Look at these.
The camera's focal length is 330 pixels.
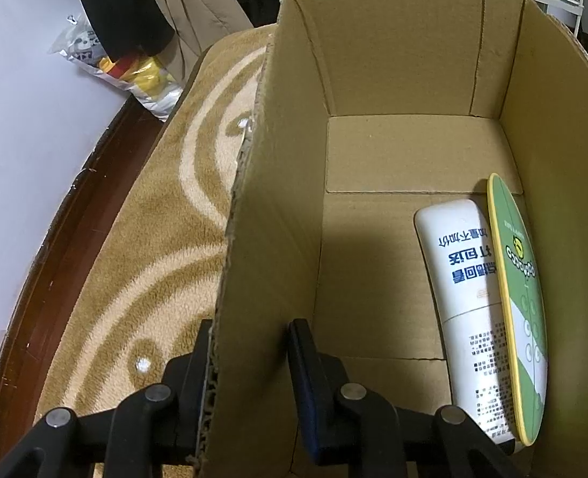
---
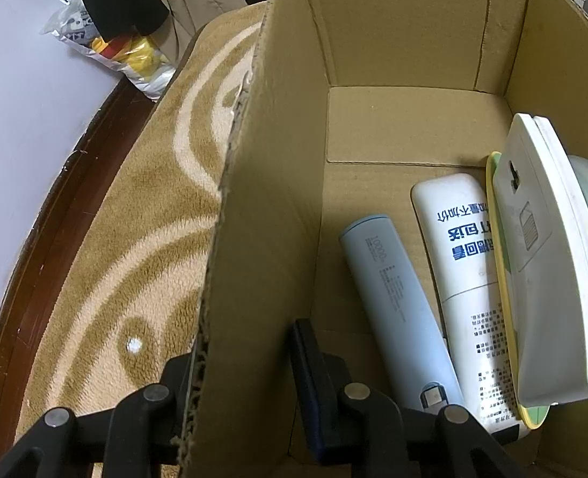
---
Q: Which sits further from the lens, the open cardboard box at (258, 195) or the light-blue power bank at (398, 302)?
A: the light-blue power bank
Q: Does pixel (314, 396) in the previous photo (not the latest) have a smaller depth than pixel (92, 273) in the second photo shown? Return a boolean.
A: true
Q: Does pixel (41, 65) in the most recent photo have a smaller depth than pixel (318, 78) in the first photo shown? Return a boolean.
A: false
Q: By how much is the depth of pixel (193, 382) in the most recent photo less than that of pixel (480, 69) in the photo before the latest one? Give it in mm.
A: 108 millimetres
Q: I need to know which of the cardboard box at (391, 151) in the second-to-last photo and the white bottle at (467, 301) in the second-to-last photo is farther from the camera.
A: the cardboard box
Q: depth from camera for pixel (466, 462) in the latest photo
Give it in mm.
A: approx. 51 millimetres
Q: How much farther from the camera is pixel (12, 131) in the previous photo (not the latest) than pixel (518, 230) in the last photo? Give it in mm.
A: 495 millimetres
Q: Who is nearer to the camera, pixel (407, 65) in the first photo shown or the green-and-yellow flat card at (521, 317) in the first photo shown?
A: the green-and-yellow flat card at (521, 317) in the first photo shown
